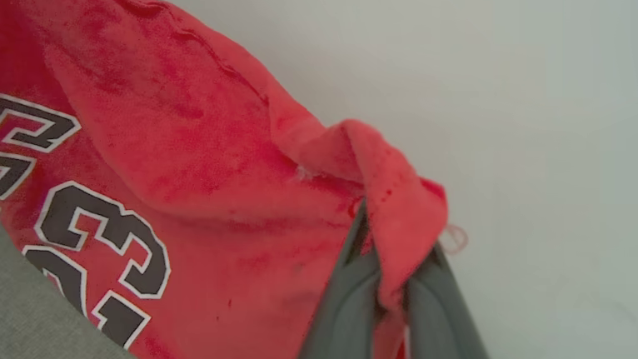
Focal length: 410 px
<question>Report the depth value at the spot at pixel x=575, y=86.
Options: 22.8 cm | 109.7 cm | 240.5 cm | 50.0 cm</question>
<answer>22.8 cm</answer>
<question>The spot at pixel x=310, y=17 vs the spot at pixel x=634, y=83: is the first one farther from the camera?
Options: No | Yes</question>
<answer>Yes</answer>
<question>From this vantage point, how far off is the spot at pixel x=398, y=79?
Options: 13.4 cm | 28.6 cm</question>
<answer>28.6 cm</answer>
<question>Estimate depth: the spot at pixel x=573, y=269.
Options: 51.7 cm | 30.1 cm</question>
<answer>30.1 cm</answer>
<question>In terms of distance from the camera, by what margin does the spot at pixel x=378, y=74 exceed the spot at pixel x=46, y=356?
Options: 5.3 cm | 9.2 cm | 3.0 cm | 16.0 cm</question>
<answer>5.3 cm</answer>
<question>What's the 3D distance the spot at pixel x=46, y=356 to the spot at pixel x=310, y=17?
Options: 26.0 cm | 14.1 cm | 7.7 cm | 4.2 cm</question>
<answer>26.0 cm</answer>
